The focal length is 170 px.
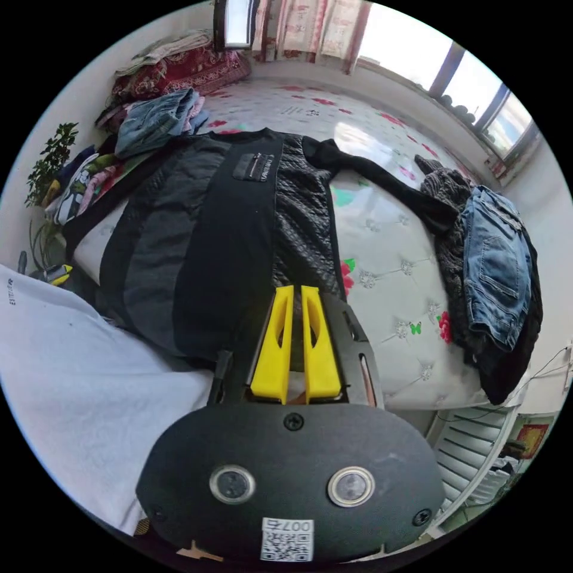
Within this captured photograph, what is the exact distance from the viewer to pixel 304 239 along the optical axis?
0.297m

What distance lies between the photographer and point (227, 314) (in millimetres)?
256

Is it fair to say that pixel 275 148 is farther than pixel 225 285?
Yes

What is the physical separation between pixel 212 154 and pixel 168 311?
1.405 ft

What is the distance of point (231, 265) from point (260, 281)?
0.193 ft

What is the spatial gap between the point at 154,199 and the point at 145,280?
0.222 meters

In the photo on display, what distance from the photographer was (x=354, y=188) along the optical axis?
0.372 meters

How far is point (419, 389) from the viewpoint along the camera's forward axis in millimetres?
267

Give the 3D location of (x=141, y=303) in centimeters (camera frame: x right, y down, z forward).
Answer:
(-27.4, 2.1, 24.3)

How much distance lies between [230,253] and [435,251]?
52.4cm

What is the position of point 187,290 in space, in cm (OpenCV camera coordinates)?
(-17.2, -0.3, 25.9)

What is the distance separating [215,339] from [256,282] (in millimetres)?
115

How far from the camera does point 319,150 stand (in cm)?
37.2

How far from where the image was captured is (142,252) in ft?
0.876

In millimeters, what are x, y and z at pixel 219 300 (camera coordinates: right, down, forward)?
(-110, 13, 260)

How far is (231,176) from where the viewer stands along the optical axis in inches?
12.95

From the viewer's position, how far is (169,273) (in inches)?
10.36

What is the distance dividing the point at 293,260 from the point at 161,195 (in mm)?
372

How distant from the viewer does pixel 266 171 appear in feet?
1.130

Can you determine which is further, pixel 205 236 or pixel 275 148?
pixel 275 148
